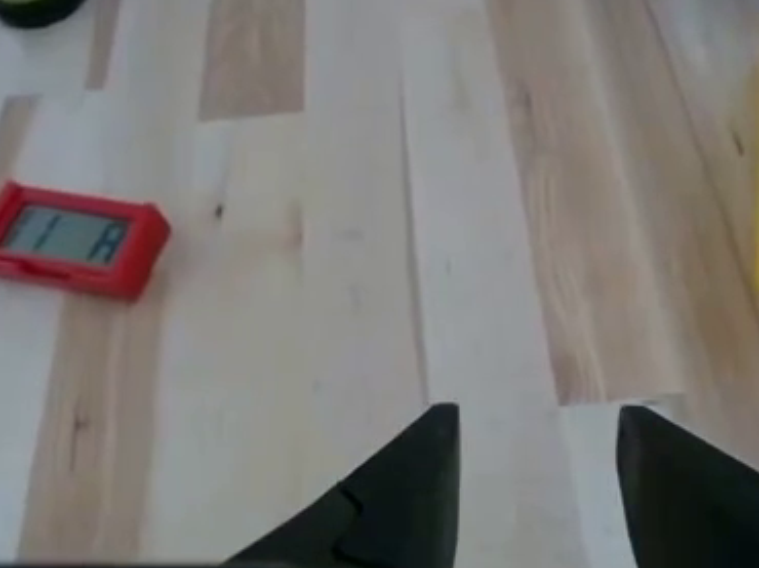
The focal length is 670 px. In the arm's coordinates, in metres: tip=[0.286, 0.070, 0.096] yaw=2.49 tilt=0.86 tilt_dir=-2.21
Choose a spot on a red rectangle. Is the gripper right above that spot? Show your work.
Red rectangle: at (66, 238)
Where the gripper would land: (517, 551)
Gap right in the image ≈ -0.166 m
Gap up in the image ≈ 0.109 m
Image right, in the arm's axes = (cos(yaw), sin(yaw)) = (cos(2.49), sin(2.49)) = (-0.795, 0.606)
Image up, in the arm's axes = (-sin(yaw), cos(yaw)) = (-0.606, -0.795)
Move = gap right × image right + gap up × image up = -0.166 × (-0.795, 0.606) + 0.109 × (-0.606, -0.795) = (0.066, -0.187) m
Target = tip + move = (0.286, 0.070) + (0.066, -0.187) = (0.352, -0.117) m
Distance to move = √(0.066² + (-0.187)²) = 0.198 m
Lined up (within 0.02 m)? 0.198 ≥ 0.02, so no
